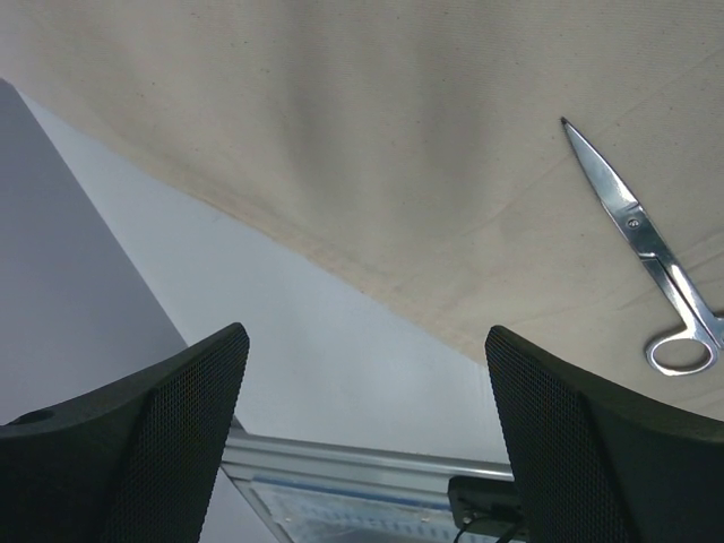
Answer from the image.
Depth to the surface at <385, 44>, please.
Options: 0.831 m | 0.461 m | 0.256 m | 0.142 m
0.142 m
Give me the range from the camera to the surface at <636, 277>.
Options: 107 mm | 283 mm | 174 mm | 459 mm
174 mm
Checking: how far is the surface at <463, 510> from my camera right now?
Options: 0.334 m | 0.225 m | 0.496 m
0.334 m
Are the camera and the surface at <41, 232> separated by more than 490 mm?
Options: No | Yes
No
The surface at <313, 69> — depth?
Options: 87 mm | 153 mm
153 mm
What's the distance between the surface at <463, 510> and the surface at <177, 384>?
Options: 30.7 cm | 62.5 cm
30.7 cm
